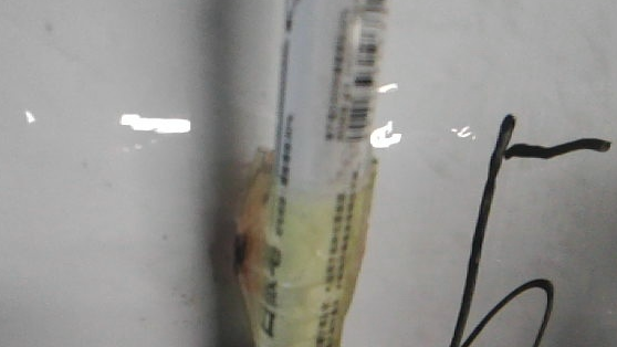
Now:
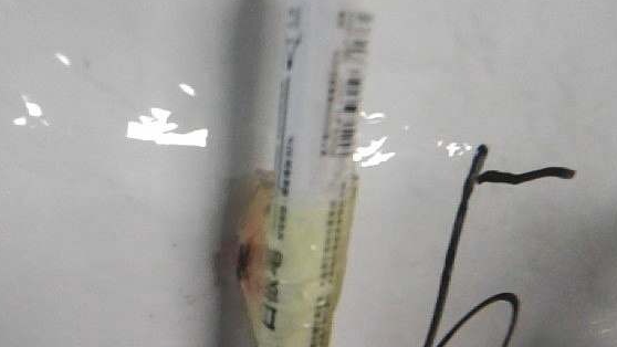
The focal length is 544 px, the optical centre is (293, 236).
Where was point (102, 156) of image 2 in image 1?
[74, 137]
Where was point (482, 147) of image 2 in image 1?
[509, 118]
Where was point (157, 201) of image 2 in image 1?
[142, 188]
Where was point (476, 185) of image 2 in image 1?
[503, 160]
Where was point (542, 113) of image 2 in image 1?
[573, 77]
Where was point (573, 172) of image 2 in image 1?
[608, 144]
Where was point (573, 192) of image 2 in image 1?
[608, 166]
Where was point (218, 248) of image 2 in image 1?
[215, 239]
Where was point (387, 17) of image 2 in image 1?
out of view
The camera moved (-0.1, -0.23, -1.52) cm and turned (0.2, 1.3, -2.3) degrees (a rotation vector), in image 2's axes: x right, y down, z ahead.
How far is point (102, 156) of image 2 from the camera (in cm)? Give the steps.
In image 1: (74, 137)
Lens distortion: small
With the camera's turn undone = (74, 137) rotated by (-0.2, -1.3, 2.3) degrees = (64, 129)
Shift in x = 64 − 102 = -38 px
Pixels from centre = 64 − 293 = -229 px
Depth = (focal length × move right − pixels from centre × move ahead) / shift = (544 × (-0.1) − (-229) × (-1.52)) / (-38) = (-54.4 − 348.08) / (-38) = -402.48 / (-38) = 10.6 cm
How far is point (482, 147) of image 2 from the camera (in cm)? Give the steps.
In image 1: (509, 118)
Lens distortion: small
With the camera's turn undone = (509, 118) rotated by (-0.2, -1.3, 2.3) degrees = (499, 129)
Shift in y = 129 − 147 = -18 px
Pixels from centre = 129 − 236 = -107 px
Depth = (focal length × move down − pixels from centre × move ahead) / shift = (544 × (-0.23) − (-107) × (-1.52)) / (-18) = (-125.12 − 162.64) / (-18) = -287.76 / (-18) = 16.0 cm
